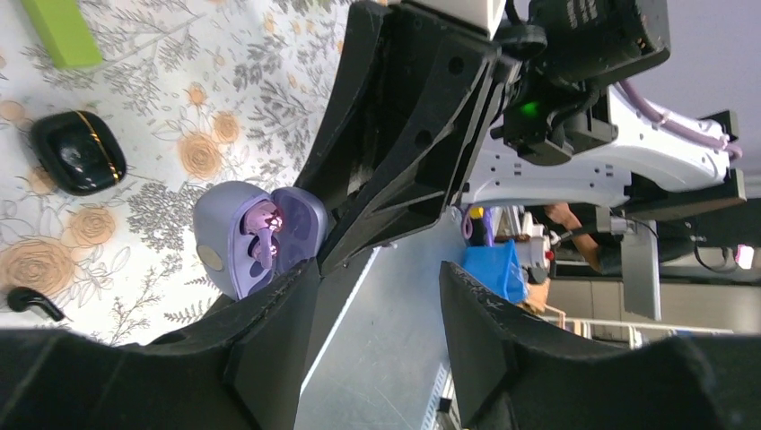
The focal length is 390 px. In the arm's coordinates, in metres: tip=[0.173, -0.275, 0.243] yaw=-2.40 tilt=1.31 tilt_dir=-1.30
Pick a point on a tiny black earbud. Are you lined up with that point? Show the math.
Tiny black earbud: pixel (24, 297)
Spot straight below the gripper: (262, 269)
Gap right in the picture ≈ -0.039 m
Gap up in the picture ≈ -0.014 m
Picture right, in the arm's axes = (cos(yaw), sin(yaw)) = (cos(-2.40), sin(-2.40)) = (-0.737, -0.675)
Picture up, in the arm's axes = (-sin(yaw), cos(yaw)) = (0.675, -0.737)
Move = gap right × picture right + gap up × picture up = -0.039 × (-0.737, -0.675) + (-0.014) × (0.675, -0.737) = (0.019, 0.037) m
Goal = tip + move = (0.173, -0.275) + (0.019, 0.037) = (0.192, -0.238) m
Length of the move = √(0.019² + 0.037²) = 0.042 m
Lined up (within 0.02 m)? 0.042 ≥ 0.02, so no
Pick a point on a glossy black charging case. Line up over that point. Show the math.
Glossy black charging case: pixel (74, 147)
Spot straight below the gripper: (262, 269)
Gap right in the picture ≈ -0.030 m
Gap up in the picture ≈ 0.079 m
Picture right, in the arm's axes = (cos(yaw), sin(yaw)) = (cos(-2.40), sin(-2.40)) = (-0.737, -0.675)
Picture up, in the arm's axes = (-sin(yaw), cos(yaw)) = (0.675, -0.737)
Move = gap right × picture right + gap up × picture up = -0.030 × (-0.737, -0.675) + 0.079 × (0.675, -0.737) = (0.075, -0.038) m
Goal = tip + move = (0.173, -0.275) + (0.075, -0.038) = (0.248, -0.313) m
Length of the move = √(0.075² + (-0.038)²) = 0.084 m
Lined up before the move (within 0.02 m)? 0.084 ≥ 0.02, so no
